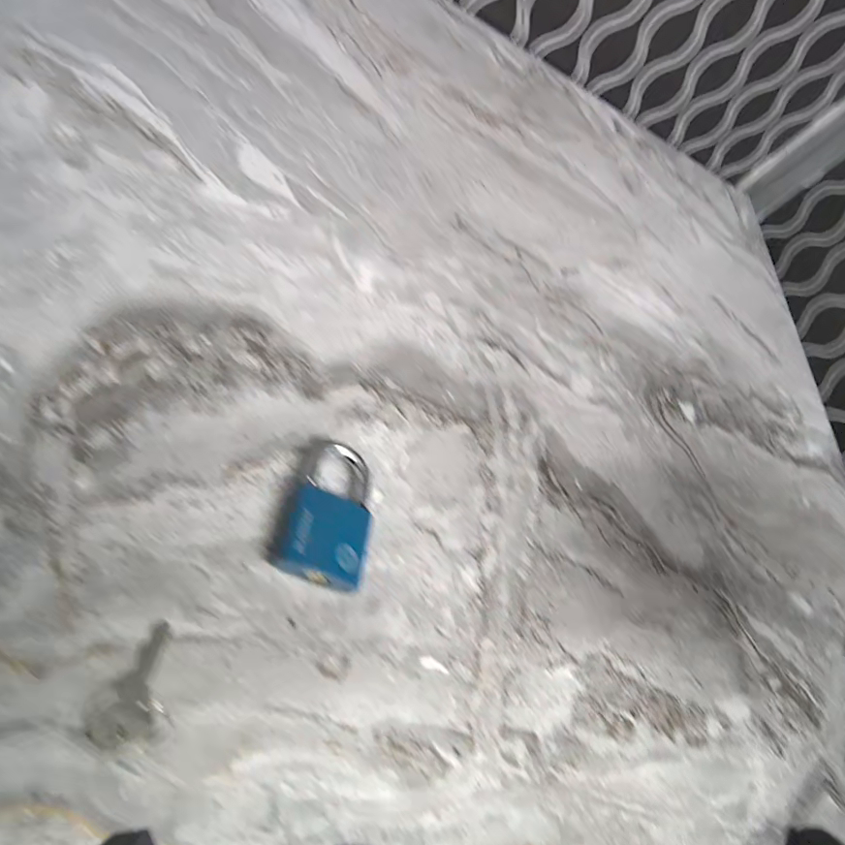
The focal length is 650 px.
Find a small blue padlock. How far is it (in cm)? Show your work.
Location: (329, 521)
Endpoints: (291, 501), (370, 527)
Apparent size = √((370 - 291)² + (527 - 501)²) = 83 px
Real size ≈ 3.5 cm
Depth = focal length × real size / apparent size = 650 × 3.5 / 83 = 27.4 cm
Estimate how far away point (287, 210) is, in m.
0.334
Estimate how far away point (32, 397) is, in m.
0.232
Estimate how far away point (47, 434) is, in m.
0.231
